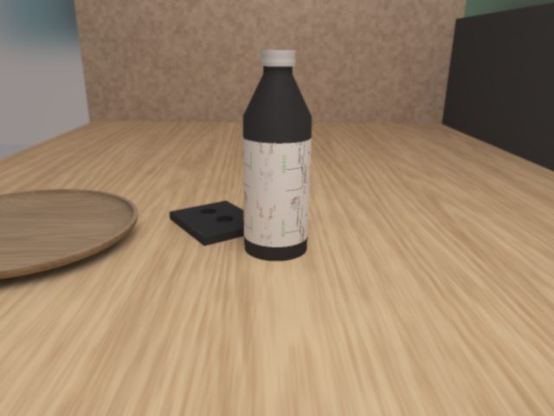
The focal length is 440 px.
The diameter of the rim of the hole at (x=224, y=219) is 2.1 cm.
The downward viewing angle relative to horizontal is 20 degrees.
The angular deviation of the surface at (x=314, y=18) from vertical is 0 degrees.
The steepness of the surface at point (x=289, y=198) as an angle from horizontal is 90 degrees.
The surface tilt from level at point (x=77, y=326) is 0 degrees.
